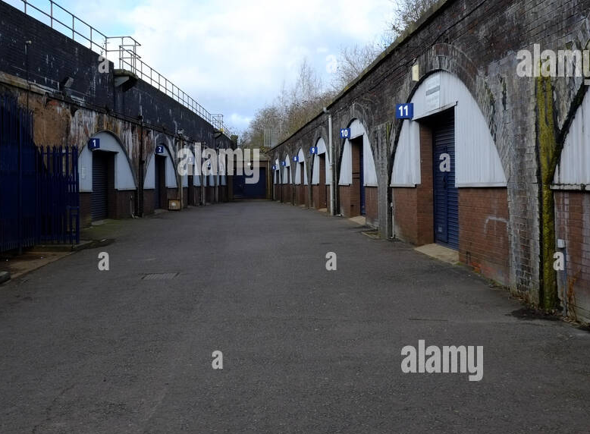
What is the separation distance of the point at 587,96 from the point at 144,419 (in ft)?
18.1

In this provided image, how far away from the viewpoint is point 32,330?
6.89 m

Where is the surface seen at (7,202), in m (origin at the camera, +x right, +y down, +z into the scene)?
(-6.17, -0.30, 13.16)

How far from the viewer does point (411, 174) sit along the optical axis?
48.5ft

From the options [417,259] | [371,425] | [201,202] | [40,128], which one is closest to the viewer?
[371,425]

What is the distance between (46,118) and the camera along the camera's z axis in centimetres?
1716

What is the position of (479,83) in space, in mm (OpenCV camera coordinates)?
(2786, -2038, 10121)

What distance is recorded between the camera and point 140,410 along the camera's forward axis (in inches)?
172

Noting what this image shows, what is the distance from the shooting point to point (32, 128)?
14879 millimetres

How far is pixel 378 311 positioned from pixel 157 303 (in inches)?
112

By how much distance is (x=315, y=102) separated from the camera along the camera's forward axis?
203ft

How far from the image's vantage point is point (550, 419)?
172 inches

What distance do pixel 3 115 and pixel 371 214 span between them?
11.4m

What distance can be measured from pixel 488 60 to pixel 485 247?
2.78 metres

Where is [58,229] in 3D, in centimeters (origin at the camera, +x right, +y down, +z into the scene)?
(-583, 31, 1525)

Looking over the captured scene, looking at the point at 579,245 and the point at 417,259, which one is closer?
the point at 579,245

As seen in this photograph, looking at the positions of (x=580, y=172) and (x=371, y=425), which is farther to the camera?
(x=580, y=172)

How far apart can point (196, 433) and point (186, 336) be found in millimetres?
2640

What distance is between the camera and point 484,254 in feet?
33.3

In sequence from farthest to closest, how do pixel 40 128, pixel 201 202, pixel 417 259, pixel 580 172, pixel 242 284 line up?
pixel 201 202 → pixel 40 128 → pixel 417 259 → pixel 242 284 → pixel 580 172

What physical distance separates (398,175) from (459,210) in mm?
4726

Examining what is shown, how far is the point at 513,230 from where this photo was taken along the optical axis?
8.80 meters

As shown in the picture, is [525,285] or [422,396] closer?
[422,396]
